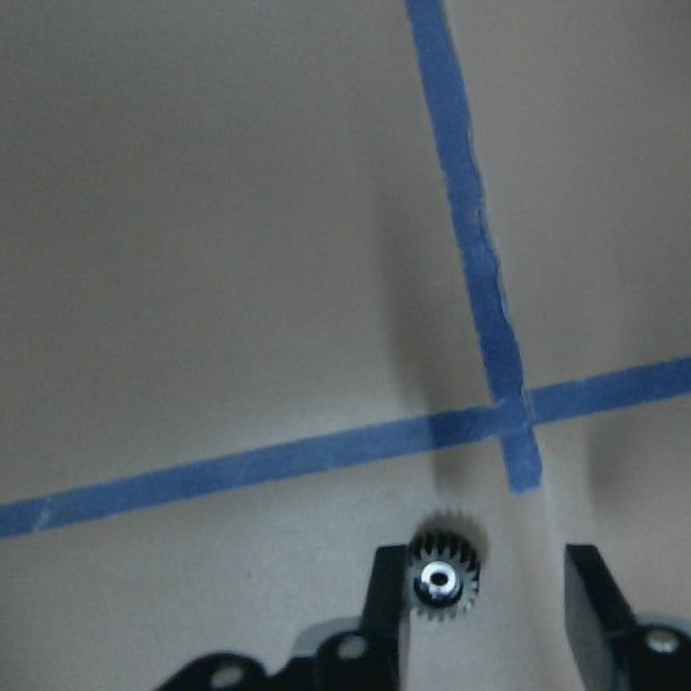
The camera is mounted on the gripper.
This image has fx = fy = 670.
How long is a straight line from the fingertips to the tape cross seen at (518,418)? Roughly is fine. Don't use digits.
Four centimetres
